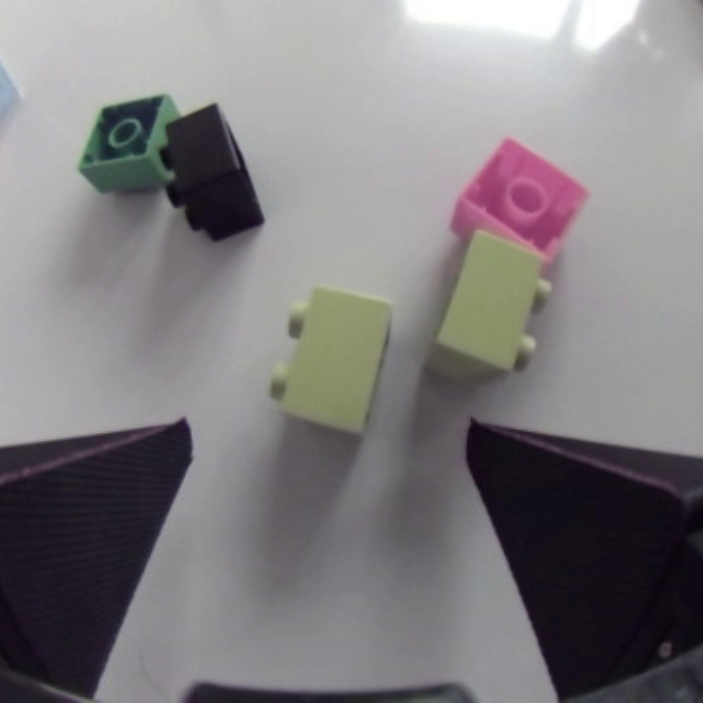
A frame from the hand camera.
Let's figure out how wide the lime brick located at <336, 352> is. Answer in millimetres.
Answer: 20 mm
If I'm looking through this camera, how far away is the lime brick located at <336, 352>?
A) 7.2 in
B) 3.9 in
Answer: B
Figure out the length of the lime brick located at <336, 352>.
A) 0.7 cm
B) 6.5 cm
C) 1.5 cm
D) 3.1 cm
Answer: D
